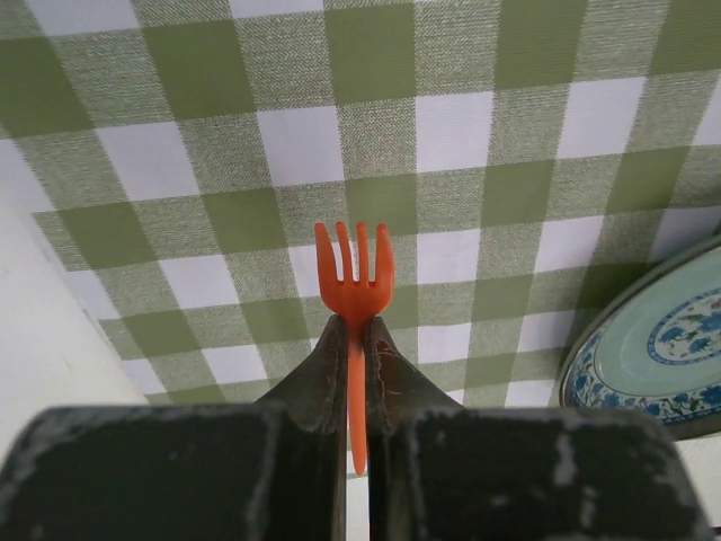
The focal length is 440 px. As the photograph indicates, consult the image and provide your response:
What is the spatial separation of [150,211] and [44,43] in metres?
0.053

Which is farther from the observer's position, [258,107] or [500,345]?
[500,345]

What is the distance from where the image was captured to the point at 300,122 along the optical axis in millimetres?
134

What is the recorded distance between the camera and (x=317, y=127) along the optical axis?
0.136m

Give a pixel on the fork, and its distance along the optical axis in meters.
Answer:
(356,299), 0.134 meters

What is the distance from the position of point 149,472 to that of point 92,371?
20.0 cm

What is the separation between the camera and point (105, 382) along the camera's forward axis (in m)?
0.202

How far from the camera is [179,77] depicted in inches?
4.84

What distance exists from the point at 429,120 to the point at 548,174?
48 millimetres

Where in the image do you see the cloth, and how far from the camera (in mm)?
(507,147), 144 mm

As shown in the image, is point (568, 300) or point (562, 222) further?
point (568, 300)

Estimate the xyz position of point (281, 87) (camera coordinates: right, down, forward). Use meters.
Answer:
(-0.024, -0.054, 0.127)

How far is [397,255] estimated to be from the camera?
0.169 metres

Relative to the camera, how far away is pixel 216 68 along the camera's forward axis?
0.123 metres

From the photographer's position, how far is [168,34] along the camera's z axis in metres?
0.116

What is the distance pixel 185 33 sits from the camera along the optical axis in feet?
0.382

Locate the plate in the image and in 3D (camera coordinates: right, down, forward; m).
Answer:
[665,361], at (0.154, 0.046, 0.222)

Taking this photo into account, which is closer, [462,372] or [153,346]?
[153,346]

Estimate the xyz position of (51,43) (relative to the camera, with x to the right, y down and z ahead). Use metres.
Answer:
(-0.083, -0.061, 0.115)

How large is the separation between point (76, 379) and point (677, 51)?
10.36 inches
